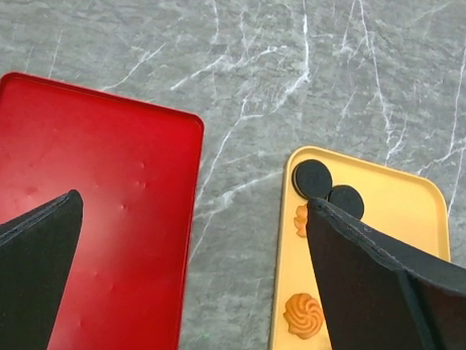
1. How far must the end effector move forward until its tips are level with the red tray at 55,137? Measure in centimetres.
16.7 centimeters
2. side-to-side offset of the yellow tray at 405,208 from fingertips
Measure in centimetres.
Right by 24.2 centimeters
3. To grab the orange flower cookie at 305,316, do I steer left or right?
Right
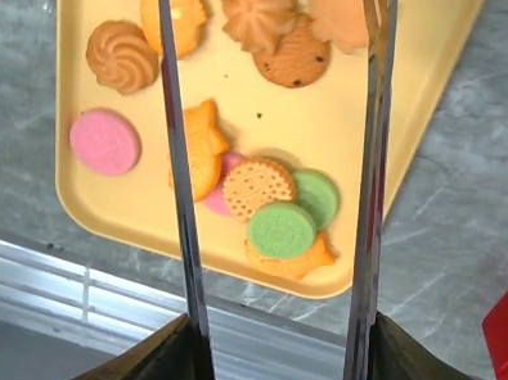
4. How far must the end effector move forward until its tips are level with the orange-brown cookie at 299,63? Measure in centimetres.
19.0 centimeters
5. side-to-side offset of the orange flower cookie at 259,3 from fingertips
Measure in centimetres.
Left by 1.9 centimeters
